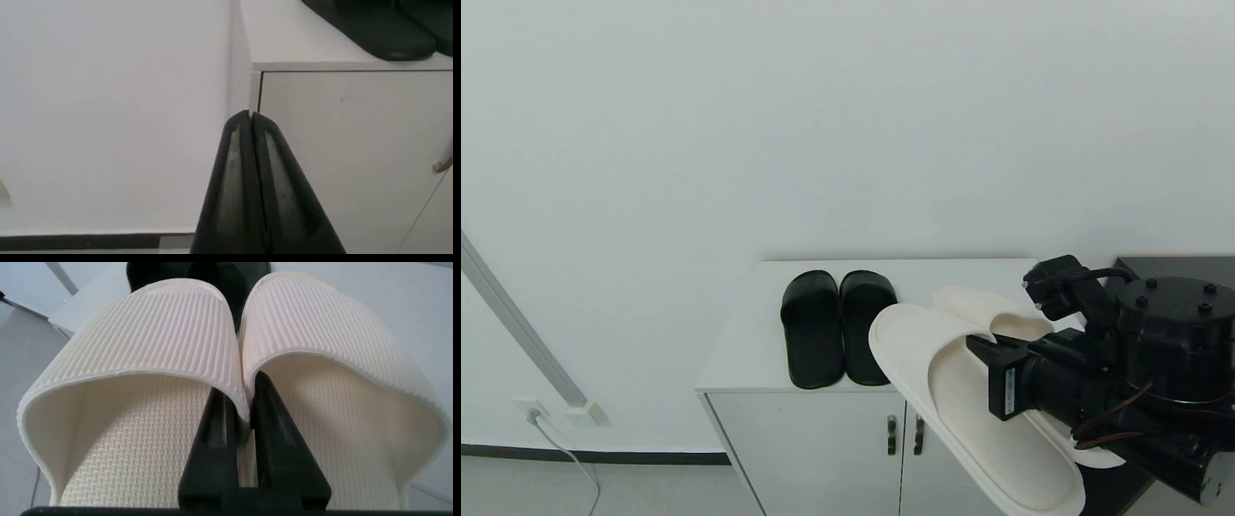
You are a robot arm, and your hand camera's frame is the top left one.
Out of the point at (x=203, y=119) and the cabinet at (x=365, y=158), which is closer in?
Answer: the cabinet at (x=365, y=158)
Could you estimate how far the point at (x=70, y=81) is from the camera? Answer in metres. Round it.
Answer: 0.64 metres
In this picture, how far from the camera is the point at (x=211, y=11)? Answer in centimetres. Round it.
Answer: 58 centimetres
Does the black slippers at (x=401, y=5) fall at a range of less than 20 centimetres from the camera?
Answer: no
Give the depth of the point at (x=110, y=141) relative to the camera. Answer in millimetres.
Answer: 732 millimetres
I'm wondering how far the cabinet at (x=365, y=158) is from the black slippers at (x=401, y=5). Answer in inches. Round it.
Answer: 7 inches
